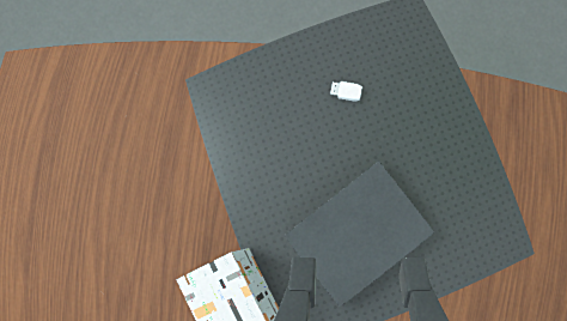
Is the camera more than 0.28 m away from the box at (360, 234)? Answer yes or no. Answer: yes
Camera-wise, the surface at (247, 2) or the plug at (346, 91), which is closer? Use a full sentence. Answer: In this photo, of the surface at (247, 2) and the plug at (346, 91), the one closer to the camera is the plug at (346, 91).
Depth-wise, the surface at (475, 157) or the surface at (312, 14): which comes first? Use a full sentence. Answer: Looking at the surface at (475, 157) and the surface at (312, 14), the camera sits closer to the surface at (475, 157).
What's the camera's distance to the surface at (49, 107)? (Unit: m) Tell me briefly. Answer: The surface at (49, 107) is at a depth of 0.504 m.
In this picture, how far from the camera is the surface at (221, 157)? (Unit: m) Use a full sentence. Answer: In this image, the depth of the surface at (221, 157) is roughly 0.439 m.
